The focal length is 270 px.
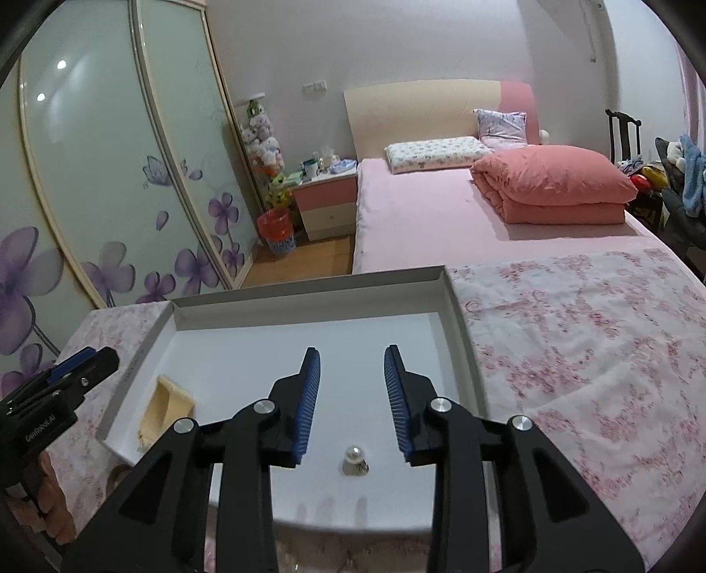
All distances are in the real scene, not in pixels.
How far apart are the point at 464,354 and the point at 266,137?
1.967 m

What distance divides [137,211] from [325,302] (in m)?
1.222

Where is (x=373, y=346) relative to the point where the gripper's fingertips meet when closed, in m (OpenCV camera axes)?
(0.017, 0.014, 0.097)

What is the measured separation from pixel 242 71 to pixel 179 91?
2.092 feet

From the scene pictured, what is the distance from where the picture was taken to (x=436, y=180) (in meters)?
1.325

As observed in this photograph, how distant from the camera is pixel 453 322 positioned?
0.209 meters

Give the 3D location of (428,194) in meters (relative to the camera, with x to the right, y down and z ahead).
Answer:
(0.360, -0.437, 1.205)

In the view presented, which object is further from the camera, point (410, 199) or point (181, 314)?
point (410, 199)

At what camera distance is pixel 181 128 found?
1.151 m

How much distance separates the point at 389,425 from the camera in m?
0.169

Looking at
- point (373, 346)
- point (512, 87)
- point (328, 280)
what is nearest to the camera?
point (373, 346)

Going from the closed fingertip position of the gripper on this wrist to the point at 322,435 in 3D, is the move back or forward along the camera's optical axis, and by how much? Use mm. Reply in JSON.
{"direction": "forward", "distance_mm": 42}

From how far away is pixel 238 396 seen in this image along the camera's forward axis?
0.209 metres

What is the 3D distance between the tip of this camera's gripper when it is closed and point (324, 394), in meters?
0.087

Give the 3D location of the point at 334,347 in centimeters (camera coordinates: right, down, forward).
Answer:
(-1.6, 5.4, 23.3)

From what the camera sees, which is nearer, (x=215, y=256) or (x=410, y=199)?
(x=410, y=199)

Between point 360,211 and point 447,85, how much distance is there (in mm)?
1265

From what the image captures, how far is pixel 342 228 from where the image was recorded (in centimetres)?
190.5

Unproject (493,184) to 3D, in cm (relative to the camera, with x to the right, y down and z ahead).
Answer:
(62.0, -44.9, 102.0)

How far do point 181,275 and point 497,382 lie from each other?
1.457 m

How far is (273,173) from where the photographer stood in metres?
1.830

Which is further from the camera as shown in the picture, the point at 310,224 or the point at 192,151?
the point at 310,224

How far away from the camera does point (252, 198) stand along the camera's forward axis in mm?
2023

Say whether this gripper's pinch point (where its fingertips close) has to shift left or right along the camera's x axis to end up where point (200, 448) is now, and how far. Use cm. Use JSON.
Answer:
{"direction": "left", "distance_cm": 4.6}

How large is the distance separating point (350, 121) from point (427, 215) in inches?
44.66

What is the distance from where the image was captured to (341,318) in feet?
0.848

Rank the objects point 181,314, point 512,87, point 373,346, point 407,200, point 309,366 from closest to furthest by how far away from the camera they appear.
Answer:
1. point 309,366
2. point 373,346
3. point 181,314
4. point 407,200
5. point 512,87
